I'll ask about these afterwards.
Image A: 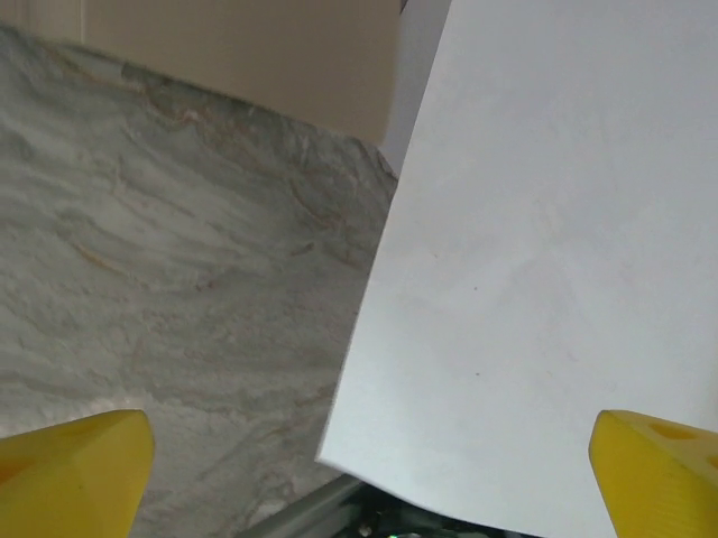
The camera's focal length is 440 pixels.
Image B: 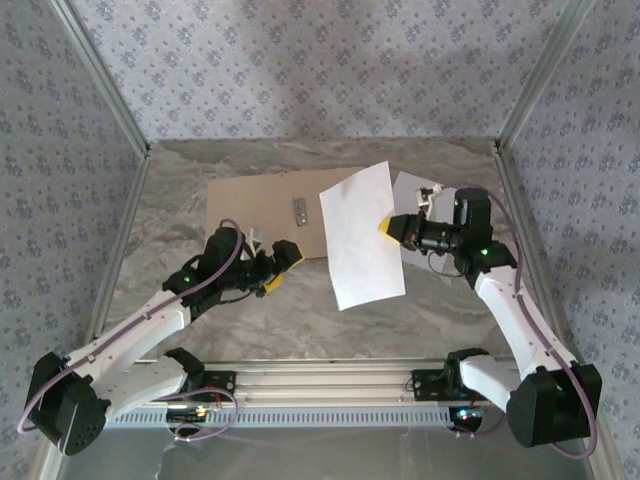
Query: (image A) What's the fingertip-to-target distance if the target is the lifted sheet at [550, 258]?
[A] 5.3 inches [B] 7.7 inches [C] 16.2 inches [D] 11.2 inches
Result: [A]
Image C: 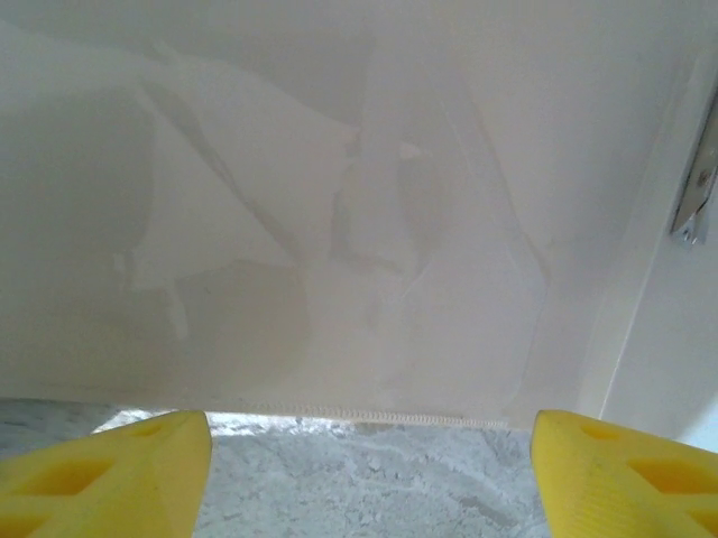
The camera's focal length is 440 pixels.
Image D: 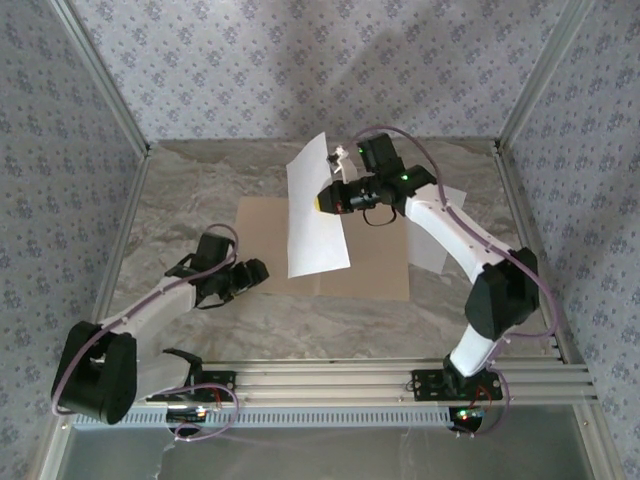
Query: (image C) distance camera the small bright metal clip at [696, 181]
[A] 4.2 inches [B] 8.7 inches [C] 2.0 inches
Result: [B]
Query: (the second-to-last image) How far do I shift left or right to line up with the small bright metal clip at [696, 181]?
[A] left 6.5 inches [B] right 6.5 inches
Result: [B]
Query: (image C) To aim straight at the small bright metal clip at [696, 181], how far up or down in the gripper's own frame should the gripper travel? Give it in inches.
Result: up 0.7 inches
